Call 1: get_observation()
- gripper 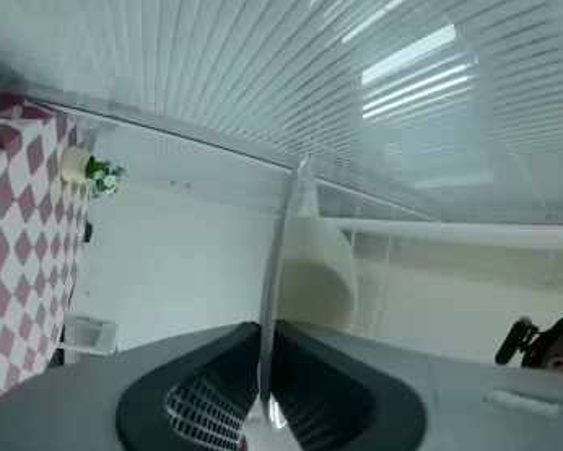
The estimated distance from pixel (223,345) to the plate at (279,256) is 44 mm.
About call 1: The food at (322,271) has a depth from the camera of 123 mm.
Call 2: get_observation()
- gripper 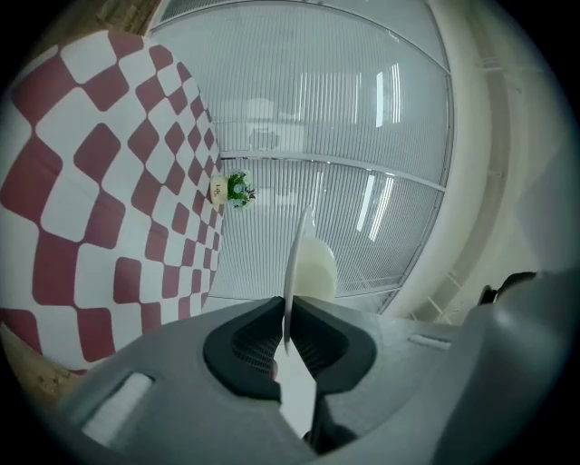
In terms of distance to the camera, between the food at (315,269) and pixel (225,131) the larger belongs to pixel (225,131).
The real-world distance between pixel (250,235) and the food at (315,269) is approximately 745 mm.
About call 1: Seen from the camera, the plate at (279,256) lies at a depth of 108 mm.
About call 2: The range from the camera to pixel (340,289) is 1122 mm.
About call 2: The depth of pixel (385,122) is 584 mm.
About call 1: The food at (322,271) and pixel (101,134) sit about 938 mm from each other.
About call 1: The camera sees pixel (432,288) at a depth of 2215 mm.
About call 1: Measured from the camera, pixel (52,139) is 446 mm away.
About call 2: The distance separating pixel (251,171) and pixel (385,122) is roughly 837 mm.
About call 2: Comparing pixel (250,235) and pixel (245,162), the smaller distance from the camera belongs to pixel (245,162).
